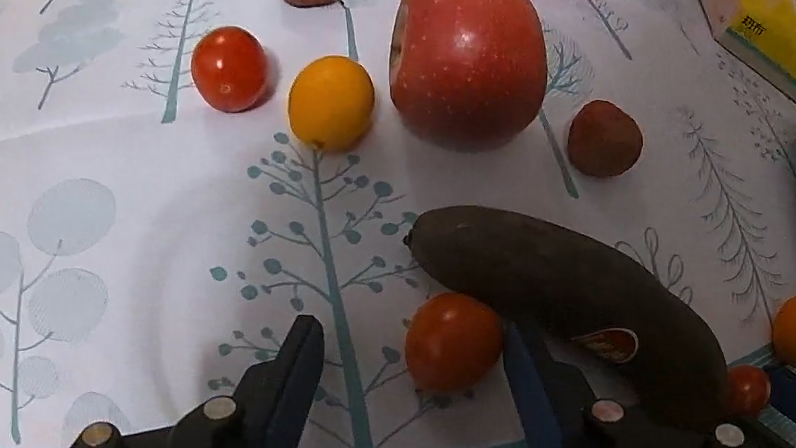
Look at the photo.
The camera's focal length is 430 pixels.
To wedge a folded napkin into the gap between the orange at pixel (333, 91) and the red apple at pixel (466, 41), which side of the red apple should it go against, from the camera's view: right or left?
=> left
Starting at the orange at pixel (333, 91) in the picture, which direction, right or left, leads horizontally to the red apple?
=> right
